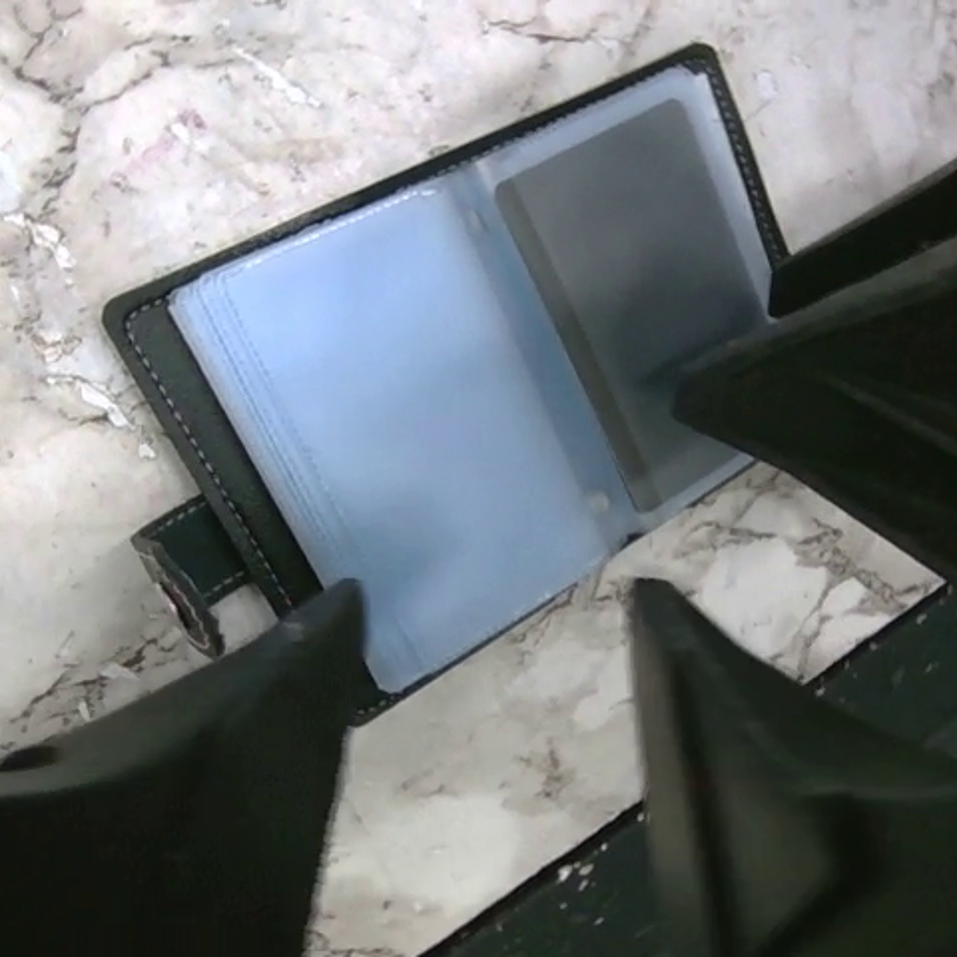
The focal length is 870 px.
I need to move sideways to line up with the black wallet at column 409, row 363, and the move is 2 centimetres left.
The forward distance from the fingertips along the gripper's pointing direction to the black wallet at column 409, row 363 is 6 centimetres.
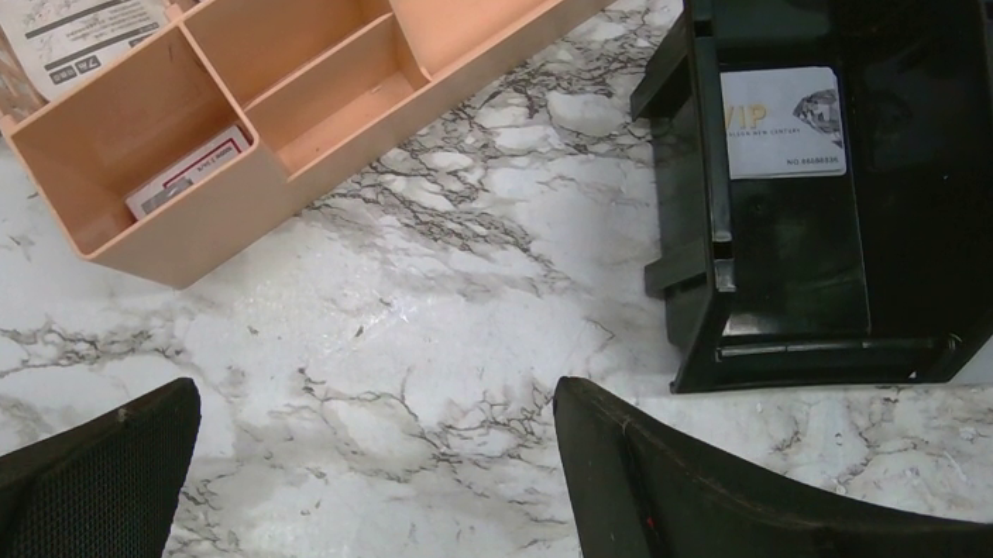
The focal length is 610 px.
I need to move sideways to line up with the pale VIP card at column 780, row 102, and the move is 20 centimetres right.
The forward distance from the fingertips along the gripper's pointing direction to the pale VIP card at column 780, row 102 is 20 centimetres.
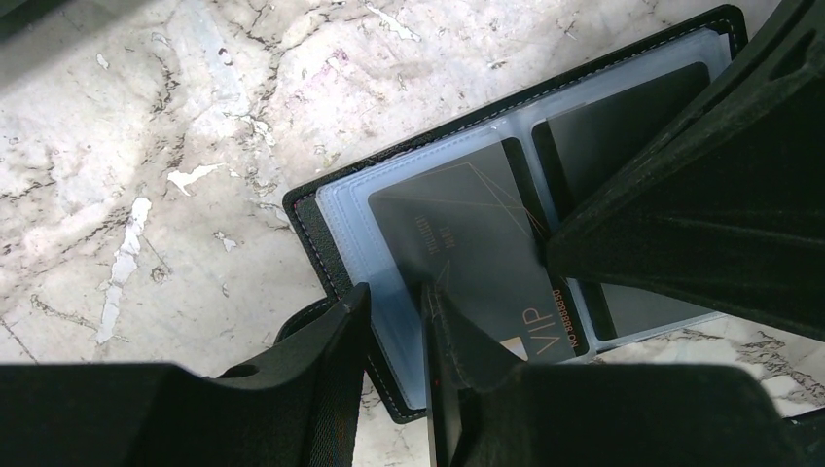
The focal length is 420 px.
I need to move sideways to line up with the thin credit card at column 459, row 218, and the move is 2 centimetres right.
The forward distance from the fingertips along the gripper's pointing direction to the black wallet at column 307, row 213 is 2 centimetres.
